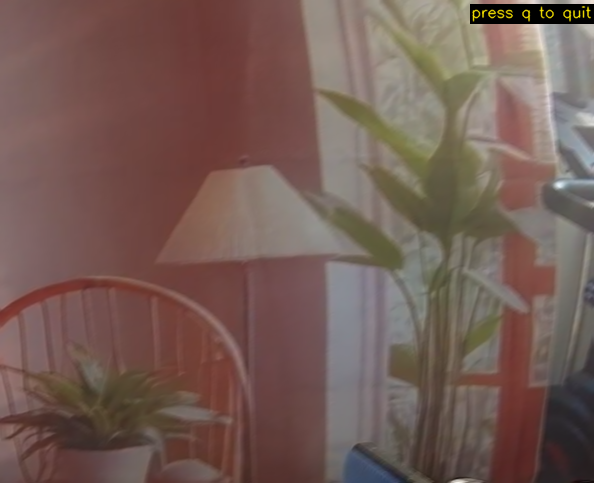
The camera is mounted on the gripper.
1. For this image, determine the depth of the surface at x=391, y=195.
29.9 inches
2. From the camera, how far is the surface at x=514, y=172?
31.1 inches
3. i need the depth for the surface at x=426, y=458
32.2 inches
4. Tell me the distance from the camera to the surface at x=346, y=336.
30.4 inches
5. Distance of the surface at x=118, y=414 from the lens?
28.4 inches
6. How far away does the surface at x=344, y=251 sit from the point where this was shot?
29.7 inches
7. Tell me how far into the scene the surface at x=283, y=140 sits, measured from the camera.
28.4 inches
